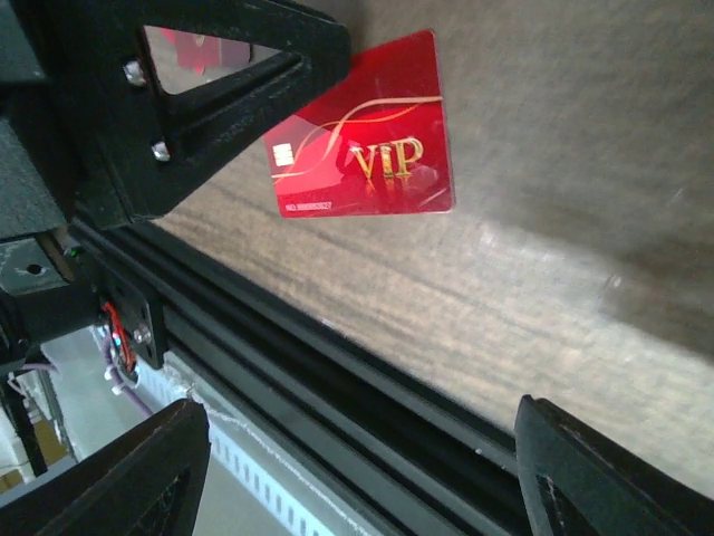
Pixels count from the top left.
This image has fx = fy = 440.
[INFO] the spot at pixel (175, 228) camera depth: 10.3 in.
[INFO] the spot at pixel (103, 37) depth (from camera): 3.7 in.
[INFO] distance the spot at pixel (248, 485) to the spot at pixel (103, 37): 11.6 in.
